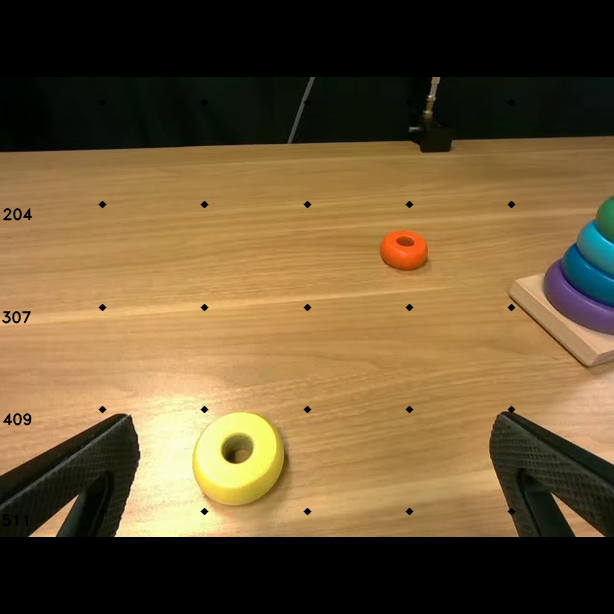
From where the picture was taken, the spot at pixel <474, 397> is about 24.6cm away.
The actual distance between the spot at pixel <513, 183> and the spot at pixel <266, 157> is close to 33.6cm.
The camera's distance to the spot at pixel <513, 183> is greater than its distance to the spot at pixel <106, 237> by 11.5cm.
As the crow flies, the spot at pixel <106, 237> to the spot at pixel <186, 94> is 37.9cm.
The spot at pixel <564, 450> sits 6.6cm from the camera.
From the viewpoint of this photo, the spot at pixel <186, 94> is 62.3cm away.
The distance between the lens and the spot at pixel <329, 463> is 21.2cm.
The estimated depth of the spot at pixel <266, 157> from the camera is 53.0cm.
